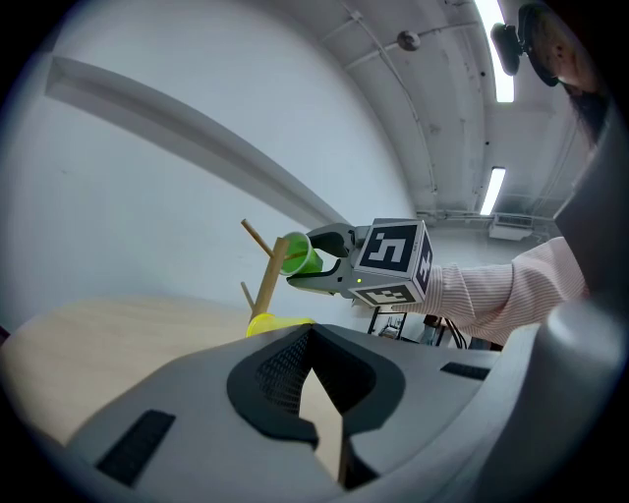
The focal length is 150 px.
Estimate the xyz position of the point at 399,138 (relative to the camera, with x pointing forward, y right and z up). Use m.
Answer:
(1.639, 1.270, 1.556)

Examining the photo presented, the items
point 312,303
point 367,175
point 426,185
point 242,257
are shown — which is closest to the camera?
point 242,257

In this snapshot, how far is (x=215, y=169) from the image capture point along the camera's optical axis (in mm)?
602

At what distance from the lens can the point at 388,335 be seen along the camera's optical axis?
240.8 centimetres

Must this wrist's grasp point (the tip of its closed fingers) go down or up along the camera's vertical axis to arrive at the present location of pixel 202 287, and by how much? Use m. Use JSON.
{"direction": "down", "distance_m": 0.142}

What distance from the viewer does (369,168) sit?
1.296 meters

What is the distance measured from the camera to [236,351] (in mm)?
65

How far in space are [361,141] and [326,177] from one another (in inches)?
28.20

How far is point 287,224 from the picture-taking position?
3.018 ft

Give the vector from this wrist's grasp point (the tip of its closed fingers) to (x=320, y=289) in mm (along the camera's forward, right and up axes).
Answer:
(90, 7, -5)

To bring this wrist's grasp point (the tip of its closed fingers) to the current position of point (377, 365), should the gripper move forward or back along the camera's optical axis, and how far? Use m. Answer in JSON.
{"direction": "back", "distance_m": 0.057}

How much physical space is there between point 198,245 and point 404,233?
0.764 meters

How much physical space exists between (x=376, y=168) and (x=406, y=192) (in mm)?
1339

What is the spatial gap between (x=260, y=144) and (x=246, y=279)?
0.686 m

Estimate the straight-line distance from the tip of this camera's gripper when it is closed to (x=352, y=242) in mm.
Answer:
128

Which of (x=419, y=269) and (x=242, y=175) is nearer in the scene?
(x=419, y=269)

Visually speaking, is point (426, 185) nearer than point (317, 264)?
No

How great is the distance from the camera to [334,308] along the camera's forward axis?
134.9 cm

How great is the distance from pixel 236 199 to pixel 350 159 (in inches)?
36.16

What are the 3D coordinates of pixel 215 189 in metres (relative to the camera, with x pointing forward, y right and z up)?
(0.618, -0.454, 0.280)

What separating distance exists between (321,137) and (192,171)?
788mm

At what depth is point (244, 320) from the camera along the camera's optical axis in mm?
589

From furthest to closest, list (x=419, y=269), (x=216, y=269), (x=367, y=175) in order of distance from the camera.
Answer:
(x=367, y=175) → (x=216, y=269) → (x=419, y=269)

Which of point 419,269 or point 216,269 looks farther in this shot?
point 216,269

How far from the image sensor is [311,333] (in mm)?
98

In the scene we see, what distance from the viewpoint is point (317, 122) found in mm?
806

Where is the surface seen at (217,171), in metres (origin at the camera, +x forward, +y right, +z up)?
(0.610, -0.450, 0.370)
